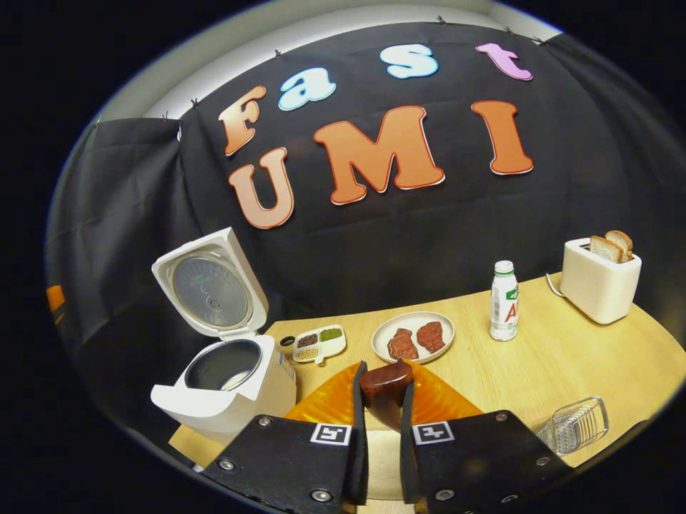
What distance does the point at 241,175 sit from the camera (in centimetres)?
76.6

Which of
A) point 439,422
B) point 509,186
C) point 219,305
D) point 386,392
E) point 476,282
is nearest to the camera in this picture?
point 439,422

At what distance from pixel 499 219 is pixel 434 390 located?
27.97 inches

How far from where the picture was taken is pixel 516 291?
1.092 feet

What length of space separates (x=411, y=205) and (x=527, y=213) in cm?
39.5

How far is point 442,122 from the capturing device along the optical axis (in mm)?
537

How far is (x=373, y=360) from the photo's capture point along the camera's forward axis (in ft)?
1.581

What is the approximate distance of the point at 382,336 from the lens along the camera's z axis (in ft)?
1.797

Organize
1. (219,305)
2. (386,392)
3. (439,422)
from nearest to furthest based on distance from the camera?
(439,422), (386,392), (219,305)

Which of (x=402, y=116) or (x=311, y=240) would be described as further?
(x=311, y=240)

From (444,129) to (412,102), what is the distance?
14.6cm

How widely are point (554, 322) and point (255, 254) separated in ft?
3.380

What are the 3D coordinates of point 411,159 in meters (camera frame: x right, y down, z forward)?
(0.194, -0.335, 0.609)

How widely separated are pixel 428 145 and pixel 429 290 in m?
0.552

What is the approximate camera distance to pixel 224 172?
778 mm

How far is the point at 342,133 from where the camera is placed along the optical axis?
62.9 cm

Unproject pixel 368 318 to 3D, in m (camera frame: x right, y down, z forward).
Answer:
(0.075, 0.219, 0.688)

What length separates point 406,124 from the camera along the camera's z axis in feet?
1.871

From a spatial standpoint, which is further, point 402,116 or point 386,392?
point 402,116

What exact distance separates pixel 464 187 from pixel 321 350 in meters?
0.679

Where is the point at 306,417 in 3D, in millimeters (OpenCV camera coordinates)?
(-18, 72, 70)

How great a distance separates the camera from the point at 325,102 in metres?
0.597
